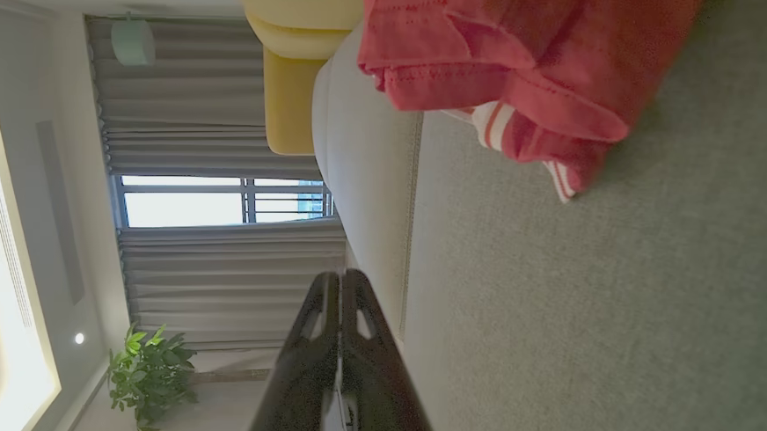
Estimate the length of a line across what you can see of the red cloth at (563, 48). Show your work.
Actual size: about 10.0 cm
Opposite edges: (360, 48), (679, 48)
Apparent size = 679 - 360 = 319 px
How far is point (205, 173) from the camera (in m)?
3.741
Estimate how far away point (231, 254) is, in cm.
399.4
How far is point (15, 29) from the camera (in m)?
2.810
